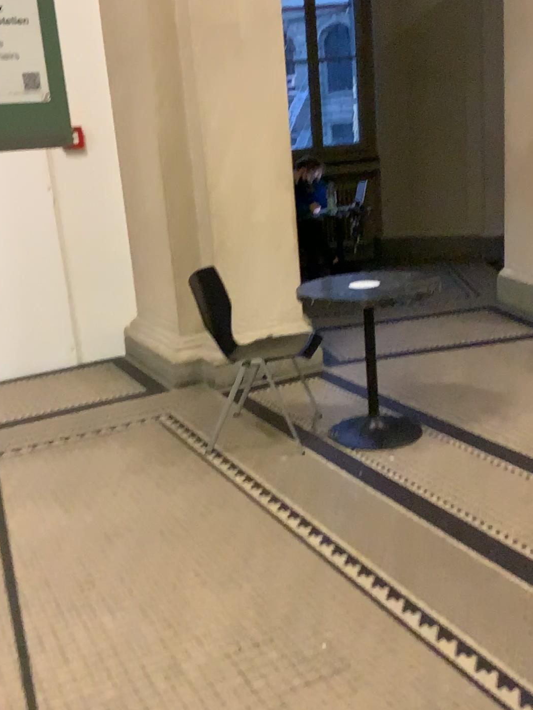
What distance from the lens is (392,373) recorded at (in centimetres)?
455

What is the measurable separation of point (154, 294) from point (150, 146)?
896 millimetres

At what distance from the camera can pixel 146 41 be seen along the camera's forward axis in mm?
4358

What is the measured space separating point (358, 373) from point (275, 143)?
141 cm

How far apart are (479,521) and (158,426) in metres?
1.78

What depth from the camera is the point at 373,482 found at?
127 inches

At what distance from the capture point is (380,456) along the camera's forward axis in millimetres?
3467

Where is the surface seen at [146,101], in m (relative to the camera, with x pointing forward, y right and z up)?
(4.47, -0.68, 1.43)

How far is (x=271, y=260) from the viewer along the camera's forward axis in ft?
15.5

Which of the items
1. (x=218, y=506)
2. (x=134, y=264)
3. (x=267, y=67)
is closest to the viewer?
(x=218, y=506)

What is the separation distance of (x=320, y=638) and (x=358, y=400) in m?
2.00

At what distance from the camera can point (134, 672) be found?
86.8 inches

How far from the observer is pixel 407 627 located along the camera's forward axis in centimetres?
231

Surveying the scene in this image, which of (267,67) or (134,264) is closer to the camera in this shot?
(267,67)

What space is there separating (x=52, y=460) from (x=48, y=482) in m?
0.27

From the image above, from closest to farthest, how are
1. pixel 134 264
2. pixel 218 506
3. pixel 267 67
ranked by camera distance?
pixel 218 506 → pixel 267 67 → pixel 134 264

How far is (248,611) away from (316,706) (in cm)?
47

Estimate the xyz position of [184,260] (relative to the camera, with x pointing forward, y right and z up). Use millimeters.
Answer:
(4763, -490, 564)

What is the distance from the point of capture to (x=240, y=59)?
439cm

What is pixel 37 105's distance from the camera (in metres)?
1.52

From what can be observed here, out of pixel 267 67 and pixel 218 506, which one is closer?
pixel 218 506

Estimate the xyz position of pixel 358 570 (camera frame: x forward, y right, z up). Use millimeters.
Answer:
(2621, 295, -693)
